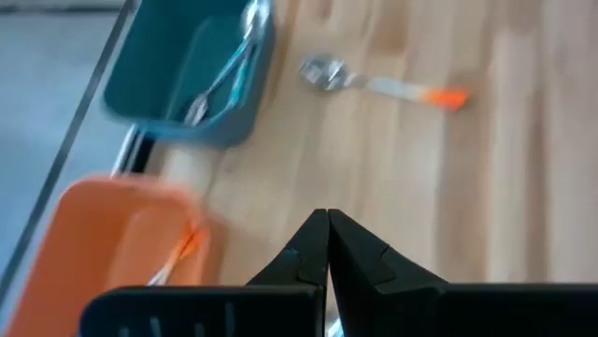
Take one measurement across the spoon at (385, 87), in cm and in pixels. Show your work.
Actual size ≈ 16.4 cm
Edges: (300, 65), (460, 107)
Size in pixels = √((460 - 300)² + (107 - 65)²) = 165 px
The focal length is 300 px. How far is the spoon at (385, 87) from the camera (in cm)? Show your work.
Depth = focal length · actual size / size in pixels = 300 · 16.4 / 165 = 29.8 cm
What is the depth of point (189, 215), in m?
0.313
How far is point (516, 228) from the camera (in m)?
0.249
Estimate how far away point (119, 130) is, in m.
1.457
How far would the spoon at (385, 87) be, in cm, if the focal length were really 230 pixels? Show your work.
Depth = focal length · actual size / size in pixels = 230 · 16.4 / 165 = 22.9 cm
